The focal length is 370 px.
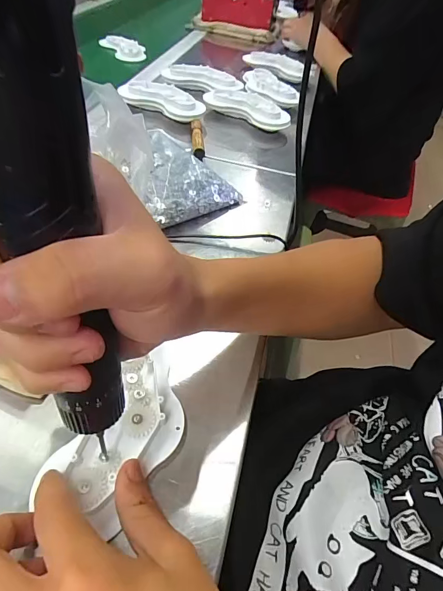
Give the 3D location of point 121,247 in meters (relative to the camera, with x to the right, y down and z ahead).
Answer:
(-0.037, -0.018, 0.136)

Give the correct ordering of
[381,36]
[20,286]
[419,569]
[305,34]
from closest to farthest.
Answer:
[20,286] < [419,569] < [381,36] < [305,34]

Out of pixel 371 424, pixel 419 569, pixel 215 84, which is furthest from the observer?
pixel 215 84

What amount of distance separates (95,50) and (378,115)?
0.670 m

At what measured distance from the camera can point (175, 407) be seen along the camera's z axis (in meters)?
0.270

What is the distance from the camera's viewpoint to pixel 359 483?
274mm

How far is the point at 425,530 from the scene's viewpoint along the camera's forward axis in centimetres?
21.5

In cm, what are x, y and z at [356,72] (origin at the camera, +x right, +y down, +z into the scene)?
(28.5, -47.0, 78.4)

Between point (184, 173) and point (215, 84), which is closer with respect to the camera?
point (184, 173)

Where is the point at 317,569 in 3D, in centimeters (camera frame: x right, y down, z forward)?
(6.1, 17.4, 23.5)

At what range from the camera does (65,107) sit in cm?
11.7

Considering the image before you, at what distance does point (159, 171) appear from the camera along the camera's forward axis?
43.6cm

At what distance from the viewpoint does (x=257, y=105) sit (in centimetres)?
61.0

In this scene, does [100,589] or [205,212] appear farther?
[205,212]

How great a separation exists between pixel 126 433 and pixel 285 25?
106.0 centimetres

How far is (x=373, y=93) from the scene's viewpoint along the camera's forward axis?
2.730 ft

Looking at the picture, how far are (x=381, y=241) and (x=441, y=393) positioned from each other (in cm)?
13.7

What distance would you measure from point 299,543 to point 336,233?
1336mm

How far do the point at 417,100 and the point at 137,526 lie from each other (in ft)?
3.369

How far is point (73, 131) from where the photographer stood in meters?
0.122

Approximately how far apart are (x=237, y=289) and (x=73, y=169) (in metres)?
0.119

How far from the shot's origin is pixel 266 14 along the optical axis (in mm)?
1059

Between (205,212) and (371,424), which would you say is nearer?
(371,424)
